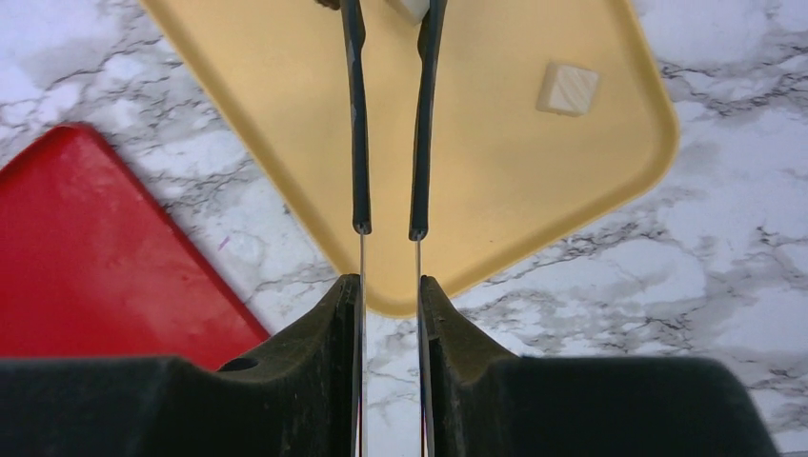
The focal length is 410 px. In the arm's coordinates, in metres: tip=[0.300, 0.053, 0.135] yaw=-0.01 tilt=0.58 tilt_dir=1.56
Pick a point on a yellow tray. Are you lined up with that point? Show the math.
Yellow tray: at (536, 170)
Where the gripper would land: (398, 207)
Gap right in the picture ≈ 0.086 m
Gap up in the picture ≈ 0.022 m
Picture right, in the arm's axes = (cos(yaw), sin(yaw)) = (cos(-0.01), sin(-0.01)) = (1.000, -0.010)
Picture up, in the arm's axes = (-sin(yaw), cos(yaw)) = (0.010, 1.000)
Move = gap right * picture right + gap up * picture up = 0.086 * (1.000, -0.010) + 0.022 * (0.010, 1.000) = (0.086, 0.021) m
New position = tip + move = (0.300, 0.053) + (0.086, 0.021) = (0.386, 0.074) m
Distance to move = sqrt(0.086^2 + 0.021^2) = 0.089 m
Lined up (within 0.02 m)? 0.089 >= 0.02, so no
